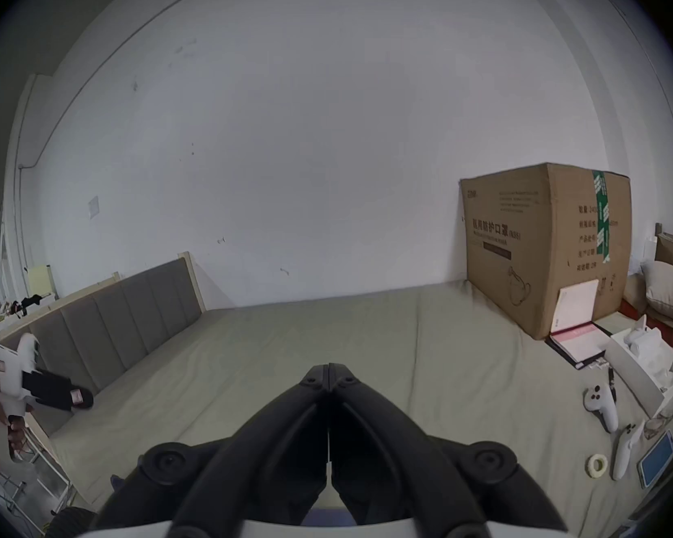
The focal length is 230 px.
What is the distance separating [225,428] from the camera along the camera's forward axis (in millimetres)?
402

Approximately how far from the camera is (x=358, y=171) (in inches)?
39.57

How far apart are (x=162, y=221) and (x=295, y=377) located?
1280 millimetres

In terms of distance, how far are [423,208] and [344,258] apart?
44.9cm

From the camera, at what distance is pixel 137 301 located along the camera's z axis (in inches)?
30.44

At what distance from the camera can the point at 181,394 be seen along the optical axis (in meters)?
0.51

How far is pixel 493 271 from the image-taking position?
77.9 centimetres

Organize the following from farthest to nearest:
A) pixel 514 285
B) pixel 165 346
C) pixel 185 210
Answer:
pixel 185 210, pixel 165 346, pixel 514 285

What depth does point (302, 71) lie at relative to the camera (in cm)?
88.5

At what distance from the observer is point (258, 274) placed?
118.2 cm

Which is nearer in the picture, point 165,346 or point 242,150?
point 165,346

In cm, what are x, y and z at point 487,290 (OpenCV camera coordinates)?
(64.3, 8.9, 84.9)

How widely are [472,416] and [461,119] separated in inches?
47.29

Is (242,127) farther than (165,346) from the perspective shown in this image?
Yes

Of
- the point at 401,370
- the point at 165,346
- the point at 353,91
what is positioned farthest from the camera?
the point at 353,91

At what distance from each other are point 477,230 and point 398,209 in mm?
376

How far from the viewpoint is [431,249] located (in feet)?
3.49

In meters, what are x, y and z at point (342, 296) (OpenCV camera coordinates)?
(0.033, 0.135, 1.135)

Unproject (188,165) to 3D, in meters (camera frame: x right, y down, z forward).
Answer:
(-0.842, -0.605, 1.058)

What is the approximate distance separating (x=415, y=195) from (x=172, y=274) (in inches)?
51.31

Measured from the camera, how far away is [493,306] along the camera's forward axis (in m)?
0.75

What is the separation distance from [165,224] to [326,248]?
3.391 feet

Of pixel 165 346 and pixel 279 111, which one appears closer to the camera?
pixel 165 346
